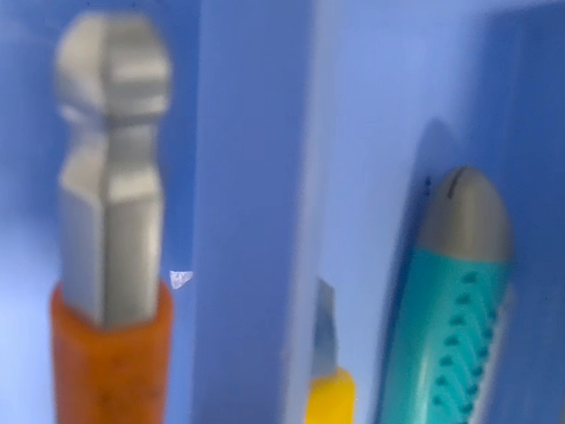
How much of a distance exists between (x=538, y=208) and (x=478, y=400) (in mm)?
53

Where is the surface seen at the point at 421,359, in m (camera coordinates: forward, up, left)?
(0.134, -0.034, -0.030)

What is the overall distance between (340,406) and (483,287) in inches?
1.97

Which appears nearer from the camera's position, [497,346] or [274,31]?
[274,31]

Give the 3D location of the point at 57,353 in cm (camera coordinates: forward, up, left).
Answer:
(4.9, -1.6, 2.5)

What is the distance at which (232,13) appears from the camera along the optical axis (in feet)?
0.223

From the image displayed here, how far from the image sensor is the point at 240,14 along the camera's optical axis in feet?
0.219

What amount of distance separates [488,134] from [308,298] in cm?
9.5

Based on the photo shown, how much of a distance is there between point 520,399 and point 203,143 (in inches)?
4.64

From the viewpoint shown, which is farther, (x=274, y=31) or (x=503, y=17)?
(x=503, y=17)

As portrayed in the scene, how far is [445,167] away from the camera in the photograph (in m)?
0.143

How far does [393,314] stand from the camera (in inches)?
5.47

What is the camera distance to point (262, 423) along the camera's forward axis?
0.071m

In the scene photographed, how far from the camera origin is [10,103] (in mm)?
114

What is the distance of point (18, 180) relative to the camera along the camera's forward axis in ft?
0.393

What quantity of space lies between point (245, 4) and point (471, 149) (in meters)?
0.094

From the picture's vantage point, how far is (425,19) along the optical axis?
12.0 centimetres

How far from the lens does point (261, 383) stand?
71mm

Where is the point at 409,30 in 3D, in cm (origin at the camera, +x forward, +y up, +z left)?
(11.7, 3.6, -2.5)

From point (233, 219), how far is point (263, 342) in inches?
0.67

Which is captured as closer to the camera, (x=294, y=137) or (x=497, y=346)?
(x=294, y=137)
